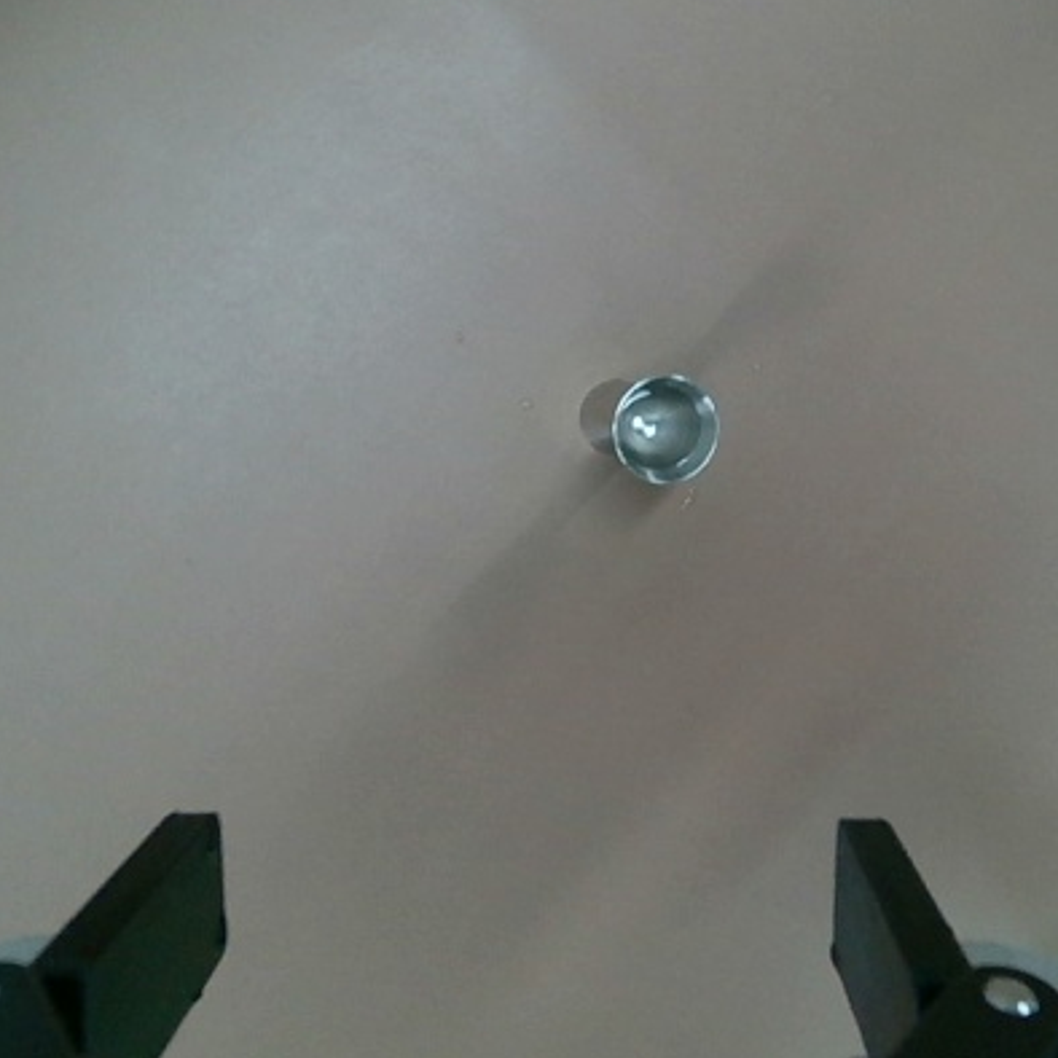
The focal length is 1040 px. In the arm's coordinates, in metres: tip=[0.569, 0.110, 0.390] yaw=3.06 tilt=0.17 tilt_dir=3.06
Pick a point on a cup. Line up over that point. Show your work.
Cup: at (664, 428)
Where the gripper would land: (453, 495)
Error right in the picture: about 0.108 m
Error up in the picture: about 0.035 m
Picture right, in the arm's axes = (cos(yaw), sin(yaw)) = (cos(3.06), sin(3.06)) = (-0.997, 0.082)
Picture up, in the arm's axes = (-sin(yaw), cos(yaw)) = (-0.082, -0.997)
Move = error right * picture right + error up * picture up = 0.108 * (-0.997, 0.082) + 0.035 * (-0.082, -0.997) = (-0.111, -0.026) m
Target = tip + move = (0.569, 0.110) + (-0.111, -0.026) = (0.458, 0.084) m
Distance to move = sqrt((-0.111)^2 + (-0.026)^2) = 0.114 m
Already lined up (within 0.02 m)? 0.114 >= 0.02, so no
